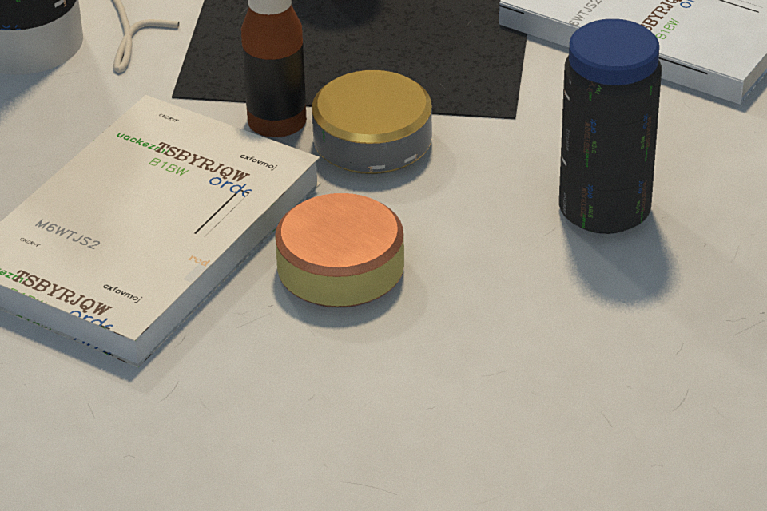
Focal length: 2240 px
**Question:** Find the distance between the point at column 257, row 2 and the camera. (in feet) Round it. Answer in JSON.
**Answer:** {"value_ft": 5}

**Question:** Looking at this photo, what's the depth of the jar at column 610, row 125, in feet? Round it. Answer in JSON.
**Answer:** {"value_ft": 5}

**Question:** Find the depth of the book at column 145, row 227. (in feet) Round it. Answer in JSON.
**Answer:** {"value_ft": 5}

**Question:** Please tell me the depth of the point at column 12, row 233 as seen from the camera. (in feet) Round it. Answer in JSON.
**Answer:** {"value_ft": 5}

**Question:** Say whether the can at column 371, row 121 is located less than 3 ft from the camera that shot this. Answer in JSON.
**Answer:** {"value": false}

